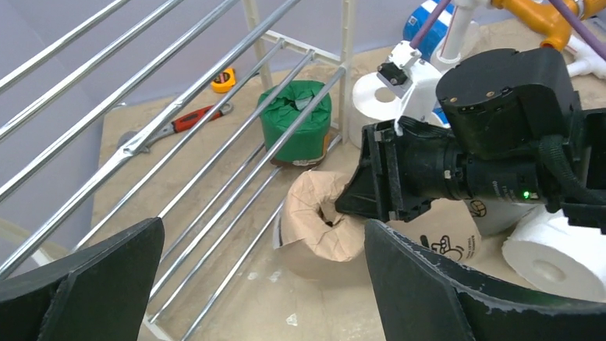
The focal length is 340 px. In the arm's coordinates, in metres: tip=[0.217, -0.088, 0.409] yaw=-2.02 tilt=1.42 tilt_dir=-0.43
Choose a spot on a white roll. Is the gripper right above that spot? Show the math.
White roll: pixel (554, 251)
Spot straight below the gripper: (312, 337)
Error right in the picture ≈ 0.304 m
Error up in the picture ≈ 0.077 m
Picture right, in the arm's axes = (cos(yaw), sin(yaw)) = (cos(-2.02), sin(-2.02)) = (-0.434, -0.901)
Picture up, in the arm's axes = (-sin(yaw), cos(yaw)) = (0.901, -0.434)
Move = error right × picture right + error up × picture up = 0.304 × (-0.434, -0.901) + 0.077 × (0.901, -0.434) = (-0.063, -0.307) m
Goal = tip + move = (0.217, -0.088) + (-0.063, -0.307) = (0.154, -0.395) m
Distance to move = √((-0.063)² + (-0.307)²) = 0.313 m
Lined up (within 0.02 m)? 0.313 ≥ 0.02, so no
